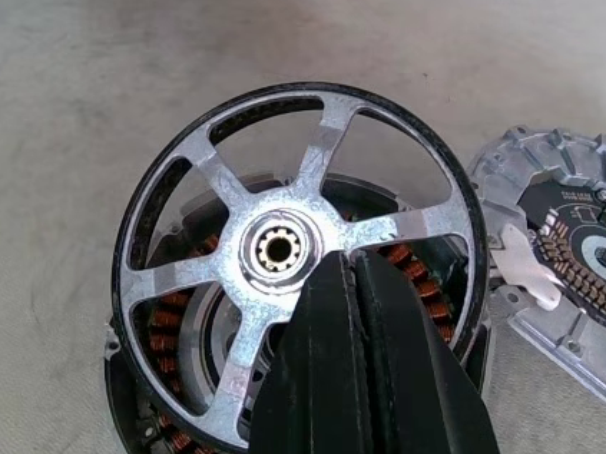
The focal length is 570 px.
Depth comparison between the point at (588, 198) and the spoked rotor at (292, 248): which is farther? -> the point at (588, 198)
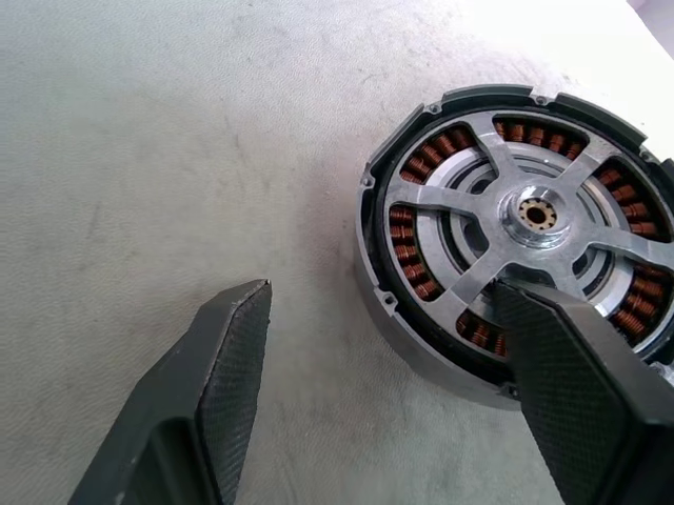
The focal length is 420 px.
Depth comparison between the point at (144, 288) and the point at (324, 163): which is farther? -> the point at (324, 163)
